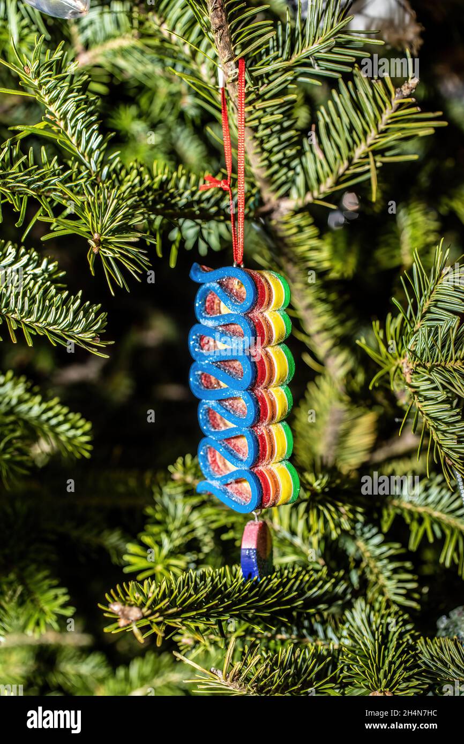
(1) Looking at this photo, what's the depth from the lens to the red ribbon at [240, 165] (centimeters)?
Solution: 34.7
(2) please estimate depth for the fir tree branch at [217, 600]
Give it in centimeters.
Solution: 32.3
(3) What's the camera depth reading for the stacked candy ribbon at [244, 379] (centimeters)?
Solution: 34.8
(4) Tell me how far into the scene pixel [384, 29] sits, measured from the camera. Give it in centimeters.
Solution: 40.4
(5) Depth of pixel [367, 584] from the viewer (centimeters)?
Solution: 40.0
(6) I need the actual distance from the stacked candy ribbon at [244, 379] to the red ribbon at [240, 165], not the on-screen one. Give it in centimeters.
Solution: 9.2
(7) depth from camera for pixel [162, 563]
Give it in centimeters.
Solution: 38.9
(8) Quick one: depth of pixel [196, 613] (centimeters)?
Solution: 31.5
